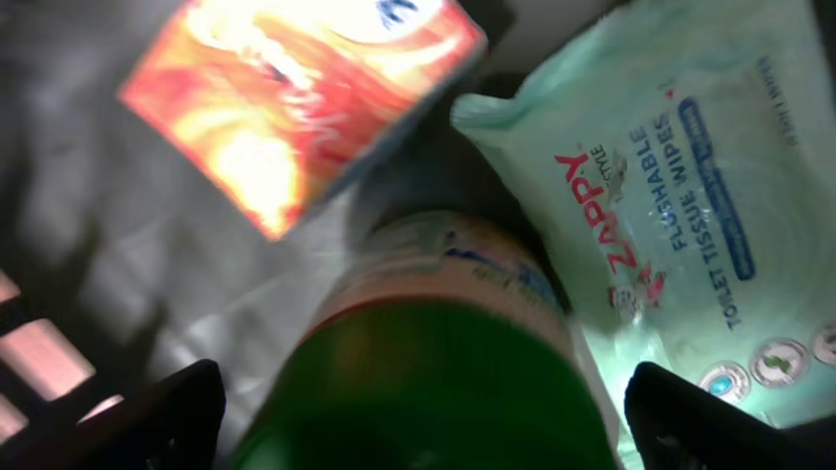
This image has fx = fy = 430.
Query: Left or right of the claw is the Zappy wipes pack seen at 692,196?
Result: That's right.
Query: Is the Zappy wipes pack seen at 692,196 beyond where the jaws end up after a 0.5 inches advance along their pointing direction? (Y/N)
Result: Y
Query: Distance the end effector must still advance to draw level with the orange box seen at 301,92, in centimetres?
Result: 2.8 centimetres from the fingertips.
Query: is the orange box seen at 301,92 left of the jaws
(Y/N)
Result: Y
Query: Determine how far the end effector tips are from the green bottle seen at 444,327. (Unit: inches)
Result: Around 1.3 inches, I'd say.
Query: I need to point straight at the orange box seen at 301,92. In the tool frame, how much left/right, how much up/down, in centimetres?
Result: The gripper should go 2.6 centimetres to the left and 5.9 centimetres up.
